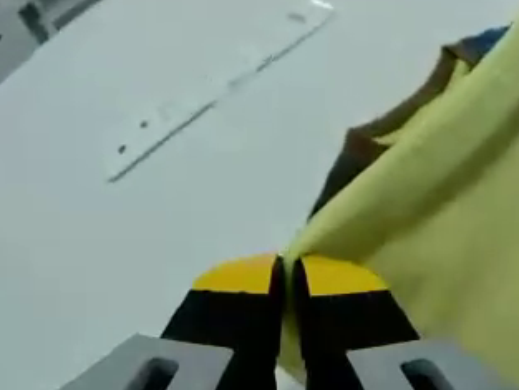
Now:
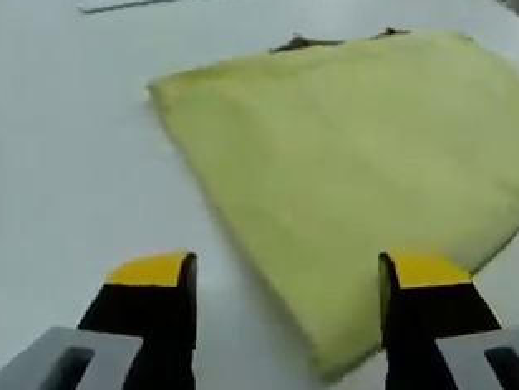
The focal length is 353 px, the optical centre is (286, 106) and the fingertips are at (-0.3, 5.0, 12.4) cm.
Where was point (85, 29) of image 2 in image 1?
[121, 198]
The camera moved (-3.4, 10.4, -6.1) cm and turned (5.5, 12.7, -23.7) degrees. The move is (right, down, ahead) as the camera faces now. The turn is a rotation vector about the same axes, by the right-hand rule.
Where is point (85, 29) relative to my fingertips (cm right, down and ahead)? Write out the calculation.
In image 1: (121, 198)
Lens distortion: too large to triangulate
Estimated depth ≈ 27.8 cm
Right of the camera ≈ -18.4 cm
Down from the camera ≈ -7.0 cm
Offset = (right, down, depth) − fingertips = (-18.4, -7.0, 27.8) − (-0.3, 5.0, 12.4) = (-18.1, -12.0, 15.4) cm
Between the fingers? no
